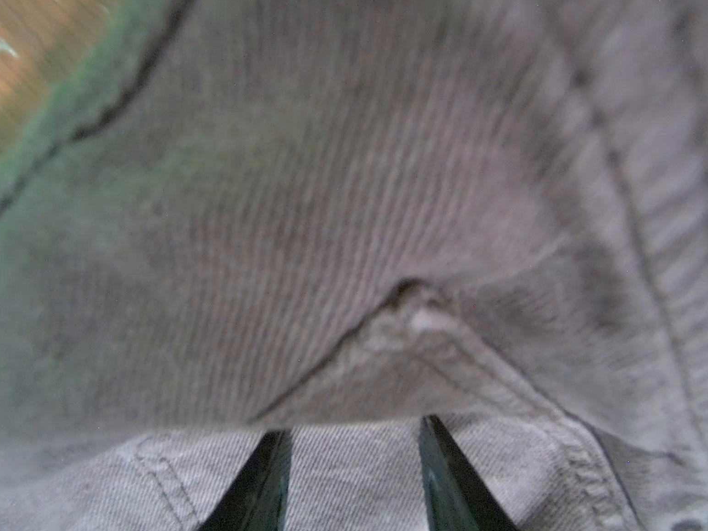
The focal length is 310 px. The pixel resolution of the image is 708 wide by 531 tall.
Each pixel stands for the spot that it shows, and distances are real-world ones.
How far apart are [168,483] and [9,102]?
4.48 inches

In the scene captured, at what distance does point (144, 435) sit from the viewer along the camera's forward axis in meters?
0.10

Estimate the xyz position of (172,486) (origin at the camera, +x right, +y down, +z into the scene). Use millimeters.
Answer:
(-63, 72, 110)

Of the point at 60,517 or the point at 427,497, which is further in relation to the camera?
the point at 60,517

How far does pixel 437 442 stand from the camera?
0.277 ft

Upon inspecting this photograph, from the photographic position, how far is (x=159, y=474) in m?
0.11

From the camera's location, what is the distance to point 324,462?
106 millimetres

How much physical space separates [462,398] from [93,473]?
0.13 metres

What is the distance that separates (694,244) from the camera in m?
0.06

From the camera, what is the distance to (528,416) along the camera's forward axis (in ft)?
0.33

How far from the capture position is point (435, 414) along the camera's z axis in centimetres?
9.6

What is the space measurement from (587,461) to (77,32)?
0.18 m

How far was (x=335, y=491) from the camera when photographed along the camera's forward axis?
0.357 ft

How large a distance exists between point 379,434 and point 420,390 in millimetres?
22

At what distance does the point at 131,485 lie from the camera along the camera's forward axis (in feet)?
0.36

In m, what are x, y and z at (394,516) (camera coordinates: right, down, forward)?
(0.015, 0.085, 0.112)

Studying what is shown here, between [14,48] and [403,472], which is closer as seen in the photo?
[14,48]

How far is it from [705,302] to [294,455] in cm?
11.8

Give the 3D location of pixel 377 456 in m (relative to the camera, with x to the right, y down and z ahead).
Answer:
(0.008, 0.060, 0.105)
